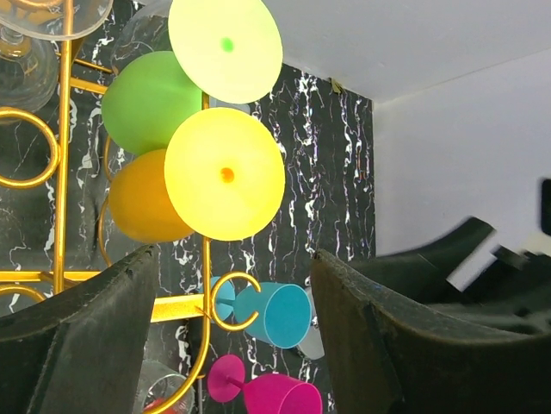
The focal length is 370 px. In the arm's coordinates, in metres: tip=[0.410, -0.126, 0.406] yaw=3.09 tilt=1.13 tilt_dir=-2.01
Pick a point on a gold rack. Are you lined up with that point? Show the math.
Gold rack: pixel (185, 306)
Where the gripper would land if lowered straight down: (35, 252)
Gap right in the image: about 0.013 m
Gap up in the image: about -0.028 m
Image right, in the arm's axes = (cos(yaw), sin(yaw)) = (cos(3.09), sin(3.09)) = (-0.999, 0.052)
Image up, in the arm's axes = (-sin(yaw), cos(yaw)) = (-0.052, -0.999)
Move = gap right * image right + gap up * image up = 0.013 * (-0.999, 0.052) + (-0.028) * (-0.052, -0.999) = (-0.012, 0.029) m
Goal = tip + move = (0.410, -0.126) + (-0.012, 0.029) = (0.398, -0.097) m
Length of the move = sqrt((-0.012)^2 + 0.029^2) = 0.031 m
Lined up (within 0.02 m)? 0.031 >= 0.02, so no
